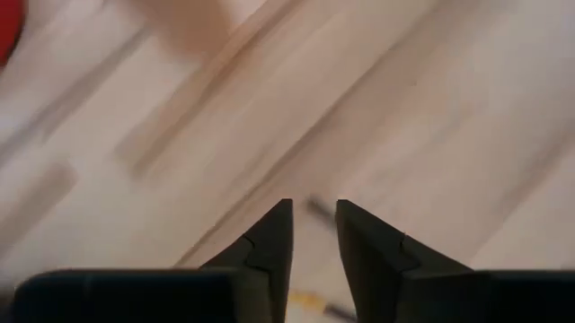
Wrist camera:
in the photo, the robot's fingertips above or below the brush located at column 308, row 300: above
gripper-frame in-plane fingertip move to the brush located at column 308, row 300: 0.1 in right and 3.8 in down
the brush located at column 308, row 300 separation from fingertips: 4.4 in
